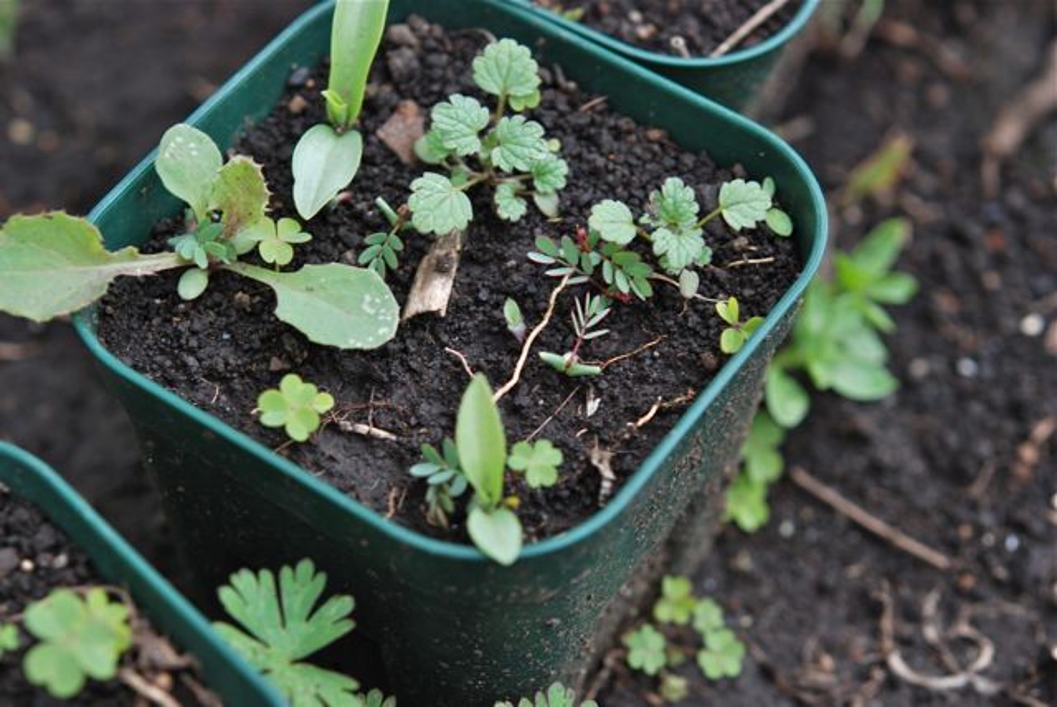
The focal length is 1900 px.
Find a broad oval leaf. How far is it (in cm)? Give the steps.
Location: (332, 303)
Edges: (227, 268), (398, 322)
Size in pixels = √((398 − 227)² + (322 − 268)²) = 179 px
Physical size ≈ 2.8 cm
Distance = focal length × physical size / size in pixels = 1900 × 2.8 / 179 = 29.7 cm
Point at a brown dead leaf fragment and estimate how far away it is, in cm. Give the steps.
Location: (403, 131)
Edges: (400, 161), (410, 101)
Size in pixels = √((410 − 400)² + (161 − 101)²) = 61 px
Physical size ≈ 1.0 cm
Distance = focal length × physical size / size in pixels = 1900 × 1.0 / 61 = 31.1 cm
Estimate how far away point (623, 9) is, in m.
0.35
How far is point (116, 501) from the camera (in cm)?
37.9
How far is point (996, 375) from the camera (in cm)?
41.0
